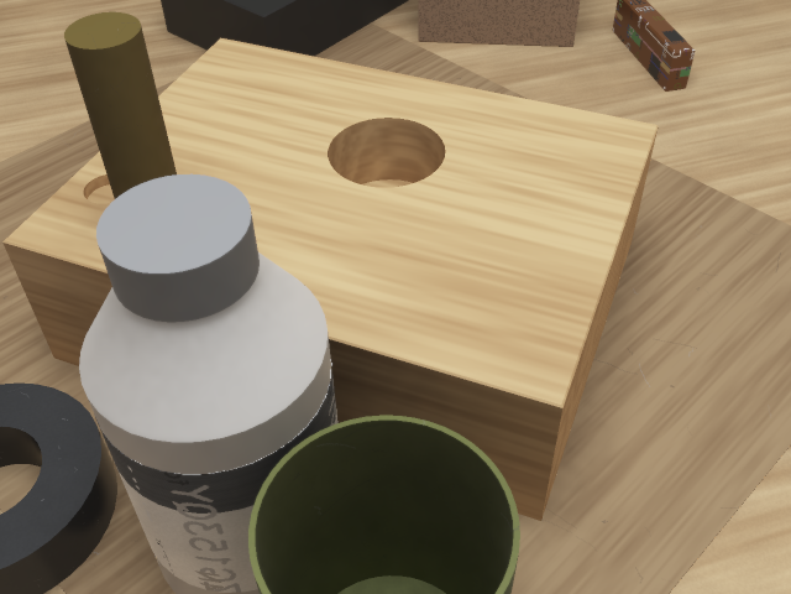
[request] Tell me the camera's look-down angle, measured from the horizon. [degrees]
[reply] 45 degrees.
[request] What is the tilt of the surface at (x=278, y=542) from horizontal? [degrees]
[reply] 89 degrees.
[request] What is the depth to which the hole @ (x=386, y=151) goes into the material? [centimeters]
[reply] 3 centimeters.
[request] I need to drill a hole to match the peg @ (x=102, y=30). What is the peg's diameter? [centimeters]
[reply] 2 centimeters.
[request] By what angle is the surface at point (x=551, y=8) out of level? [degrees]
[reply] 90 degrees.
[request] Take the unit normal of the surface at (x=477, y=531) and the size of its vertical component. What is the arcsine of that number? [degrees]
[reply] 2 degrees.
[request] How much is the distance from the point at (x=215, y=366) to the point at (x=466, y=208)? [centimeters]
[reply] 12 centimeters.
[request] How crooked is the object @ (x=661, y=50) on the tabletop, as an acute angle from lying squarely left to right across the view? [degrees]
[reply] 76 degrees.
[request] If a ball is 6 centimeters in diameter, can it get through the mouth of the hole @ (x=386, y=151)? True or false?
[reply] False.
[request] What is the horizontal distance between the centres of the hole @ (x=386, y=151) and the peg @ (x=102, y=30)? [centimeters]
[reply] 8 centimeters.
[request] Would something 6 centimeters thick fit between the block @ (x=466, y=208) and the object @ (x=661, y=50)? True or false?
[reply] True.
